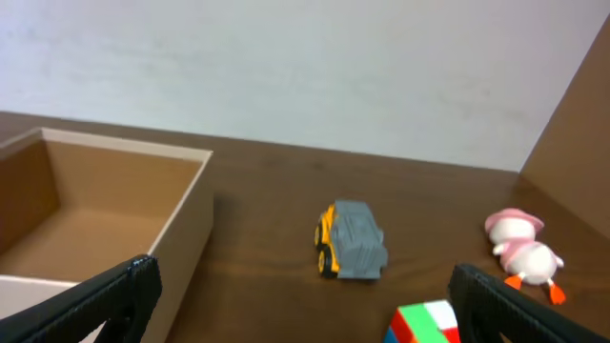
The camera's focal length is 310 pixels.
For the colourful cube at 428,322 versus the spot at pixel 182,112, the deeper object is the spot at pixel 182,112.
For the spot at pixel 146,112 versus the pink duck at 522,250, the deeper object is the spot at pixel 146,112.
For the spot at pixel 264,133 versus the spot at pixel 375,238, the deeper object is the spot at pixel 264,133.
